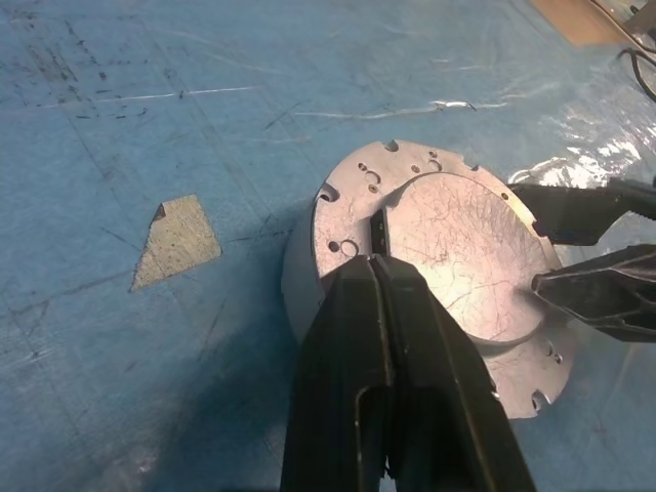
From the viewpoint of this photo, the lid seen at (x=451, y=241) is 5 inches away.
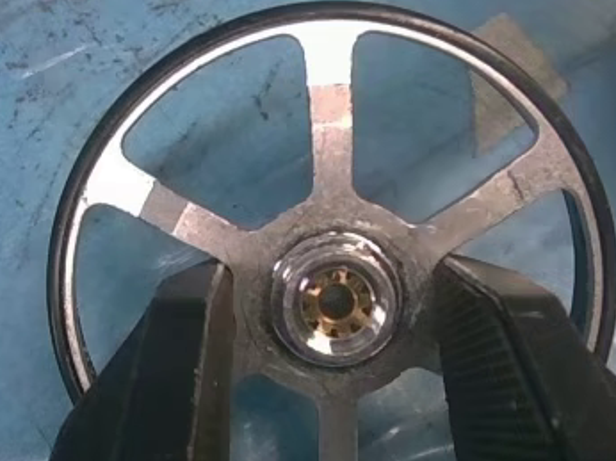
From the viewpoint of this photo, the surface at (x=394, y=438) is 4 inches away.
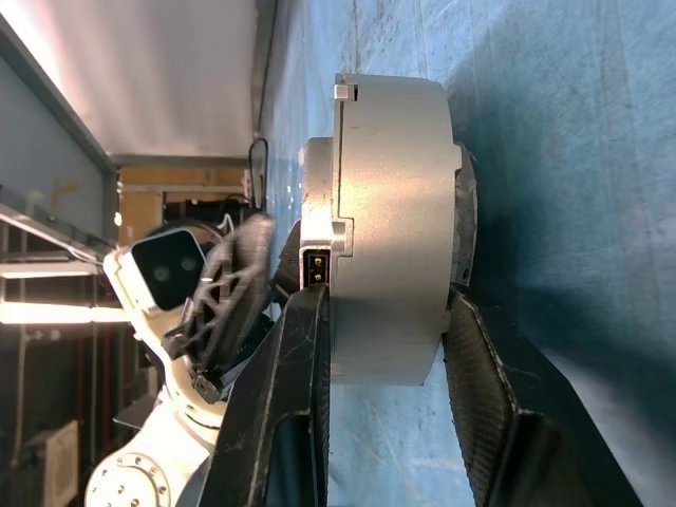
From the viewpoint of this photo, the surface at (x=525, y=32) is 4 inches away.
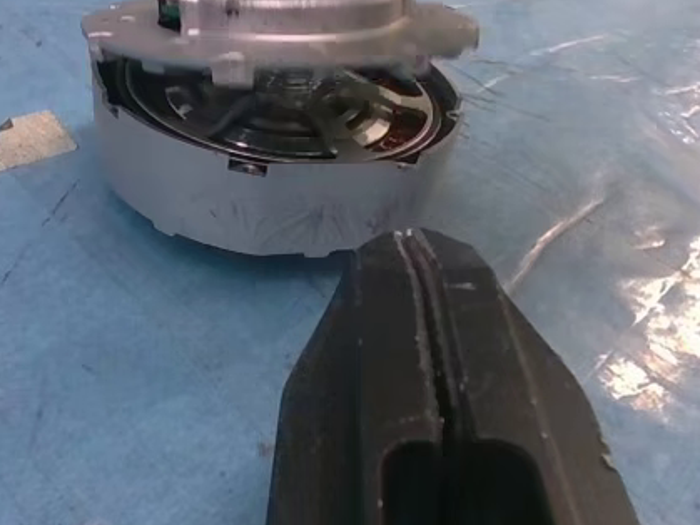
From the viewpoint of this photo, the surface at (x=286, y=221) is 5 inches away.
